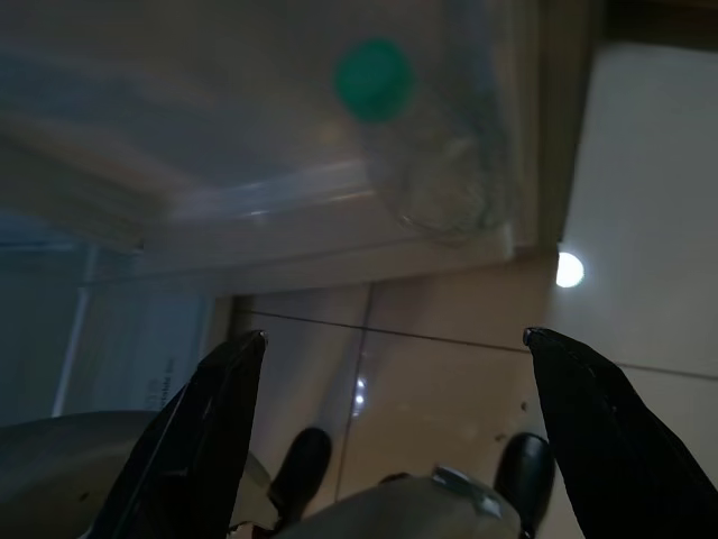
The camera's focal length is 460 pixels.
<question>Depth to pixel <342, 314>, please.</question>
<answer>approx. 30.5 inches</answer>
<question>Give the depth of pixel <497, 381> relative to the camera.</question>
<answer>approx. 25.9 inches</answer>
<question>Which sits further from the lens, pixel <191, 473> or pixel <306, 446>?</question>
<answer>pixel <306, 446></answer>
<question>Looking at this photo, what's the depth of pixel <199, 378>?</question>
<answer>approx. 3.4 inches</answer>
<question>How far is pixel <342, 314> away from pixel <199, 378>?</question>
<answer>approx. 27.3 inches</answer>
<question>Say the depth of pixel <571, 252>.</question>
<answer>approx. 26.4 inches</answer>
